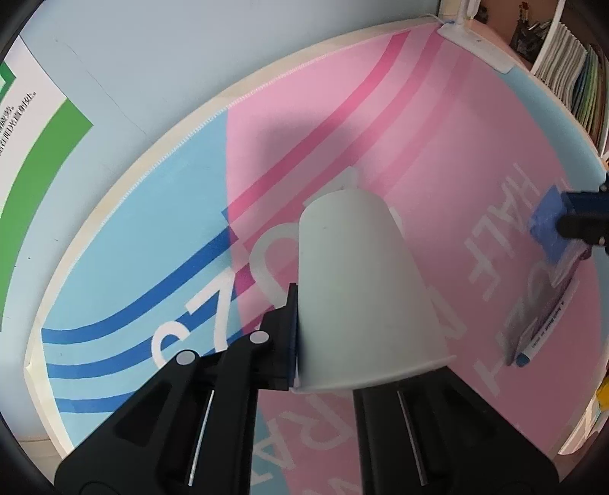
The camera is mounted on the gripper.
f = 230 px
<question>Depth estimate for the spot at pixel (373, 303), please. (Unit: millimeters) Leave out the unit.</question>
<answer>72</answer>
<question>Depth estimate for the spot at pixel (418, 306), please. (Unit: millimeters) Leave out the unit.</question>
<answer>71</answer>
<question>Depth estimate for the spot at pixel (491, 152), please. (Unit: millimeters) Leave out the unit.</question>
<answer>145</answer>
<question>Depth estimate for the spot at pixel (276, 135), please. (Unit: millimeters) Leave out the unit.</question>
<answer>163</answer>
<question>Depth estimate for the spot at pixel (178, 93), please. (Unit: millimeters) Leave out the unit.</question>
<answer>193</answer>
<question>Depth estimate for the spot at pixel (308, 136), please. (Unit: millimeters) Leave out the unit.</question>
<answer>160</answer>
